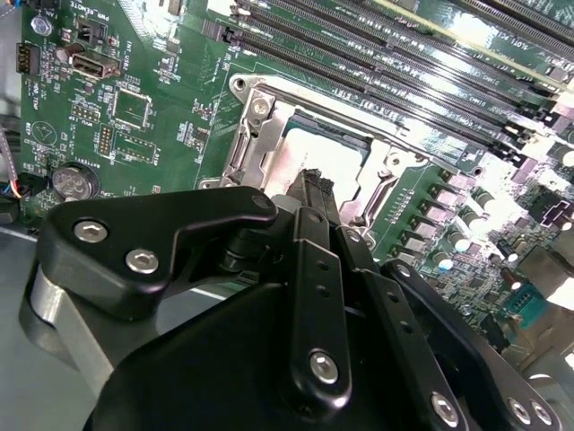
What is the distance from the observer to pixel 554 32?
143 millimetres

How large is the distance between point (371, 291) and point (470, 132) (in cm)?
11.2

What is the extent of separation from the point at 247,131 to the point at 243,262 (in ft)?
0.253

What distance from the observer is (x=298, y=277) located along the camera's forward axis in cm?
8.6

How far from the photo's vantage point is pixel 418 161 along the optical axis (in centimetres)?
17.7

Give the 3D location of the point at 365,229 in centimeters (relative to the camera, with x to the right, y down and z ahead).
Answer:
(4.3, 0.9, 19.1)

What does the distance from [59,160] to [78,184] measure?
1.6 cm

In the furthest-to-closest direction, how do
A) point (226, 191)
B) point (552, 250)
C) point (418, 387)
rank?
point (552, 250) → point (226, 191) → point (418, 387)

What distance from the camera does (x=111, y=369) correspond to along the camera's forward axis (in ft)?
0.205

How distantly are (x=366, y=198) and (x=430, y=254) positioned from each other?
0.188ft

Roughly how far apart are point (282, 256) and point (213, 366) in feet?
0.161

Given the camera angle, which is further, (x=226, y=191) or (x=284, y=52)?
(x=284, y=52)

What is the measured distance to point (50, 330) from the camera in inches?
3.02

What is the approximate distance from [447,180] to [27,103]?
209 millimetres

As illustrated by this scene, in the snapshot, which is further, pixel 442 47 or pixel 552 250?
pixel 552 250

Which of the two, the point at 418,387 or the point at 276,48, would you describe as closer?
the point at 418,387

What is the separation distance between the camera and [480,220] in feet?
0.604

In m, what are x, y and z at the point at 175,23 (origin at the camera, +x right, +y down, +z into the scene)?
(-0.047, -0.081, 0.151)

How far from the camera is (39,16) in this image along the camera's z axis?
150 millimetres

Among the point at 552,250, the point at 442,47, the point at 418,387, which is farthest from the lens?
the point at 552,250

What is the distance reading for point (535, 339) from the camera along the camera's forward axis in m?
0.208

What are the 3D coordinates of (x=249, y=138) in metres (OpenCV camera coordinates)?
(-0.017, -0.035, 0.169)

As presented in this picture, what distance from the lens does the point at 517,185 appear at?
18.3 centimetres
